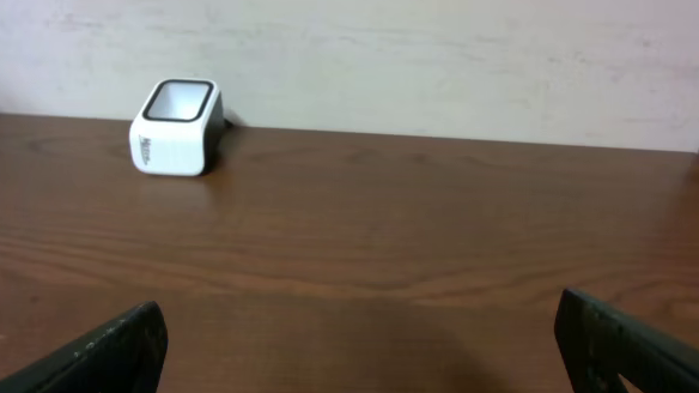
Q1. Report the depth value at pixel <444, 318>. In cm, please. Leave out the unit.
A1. 30.9

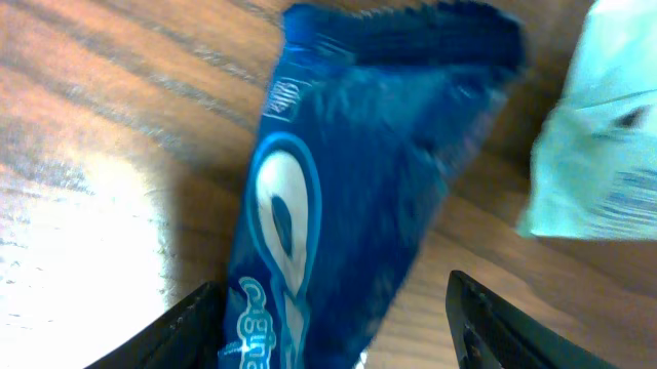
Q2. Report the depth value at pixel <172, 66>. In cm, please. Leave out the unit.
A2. 8.7

